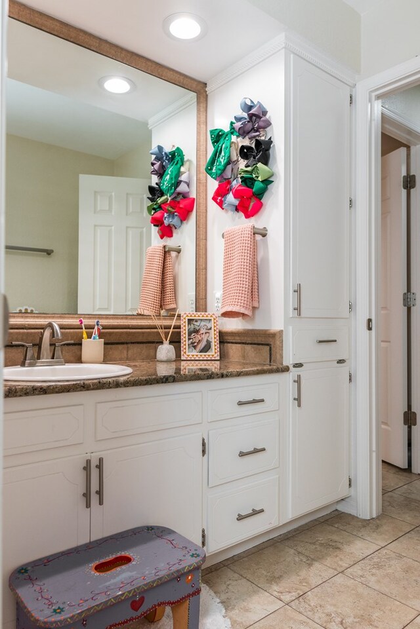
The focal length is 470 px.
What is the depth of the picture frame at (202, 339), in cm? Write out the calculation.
Edges: (200, 312), (200, 360)
True size across the view ~ 24.2 cm
Apparent size = 360 - 312 = 48 px
Distance from the camera = focal length * true size / apparent size = 470 * 24.2 / 48 = 237.0 cm
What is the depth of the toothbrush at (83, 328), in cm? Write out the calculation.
Edges: (80, 318), (85, 340)
True size across the view ~ 10.0 cm
Apparent size = sqrt((85 - 80)**2 + (340 - 318)**2) = 23 px
Distance from the camera = focal length * true size / apparent size = 470 * 10.0 / 23 = 204.3 cm
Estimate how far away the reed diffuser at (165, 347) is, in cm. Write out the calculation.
Edges: (154, 315), (159, 362)
True size across the view ~ 22.5 cm
Apparent size = sqrt((159 - 154)**2 + (362 - 315)**2) = 47 px
Distance from the camera = focal length * true size / apparent size = 470 * 22.5 / 47 = 225.0 cm
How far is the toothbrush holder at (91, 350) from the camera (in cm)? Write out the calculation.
Edges: (91, 338), (91, 364)
True size across the view ~ 10.9 cm
Apparent size = 364 - 338 = 26 px
Distance from the camera = focal length * true size / apparent size = 470 * 10.9 / 26 = 197.0 cm
